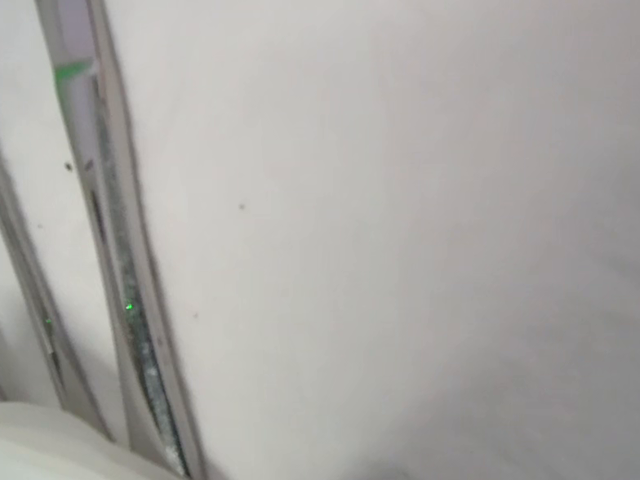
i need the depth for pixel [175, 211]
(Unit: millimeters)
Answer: That's 92 millimeters.
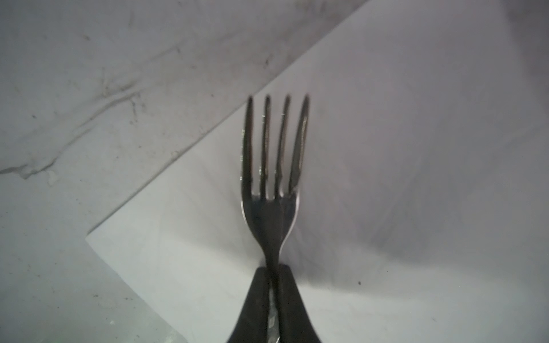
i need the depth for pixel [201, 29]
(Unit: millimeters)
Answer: That's 64 millimeters.
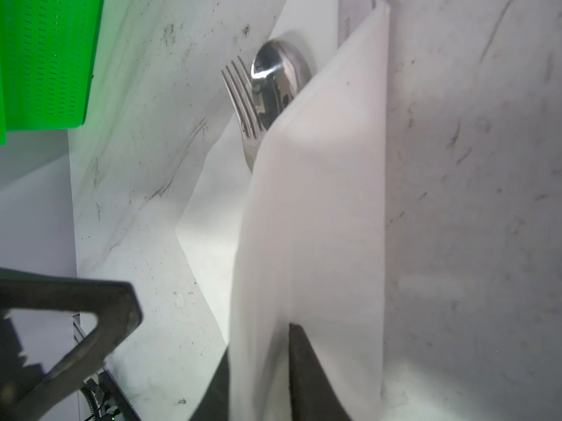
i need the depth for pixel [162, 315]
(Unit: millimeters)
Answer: That's 233 millimeters.
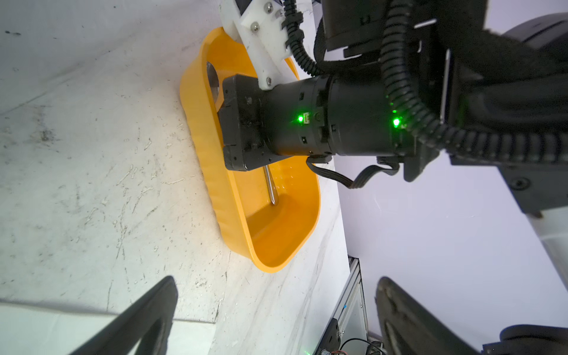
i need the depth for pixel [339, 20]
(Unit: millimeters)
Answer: That's 105 millimeters.
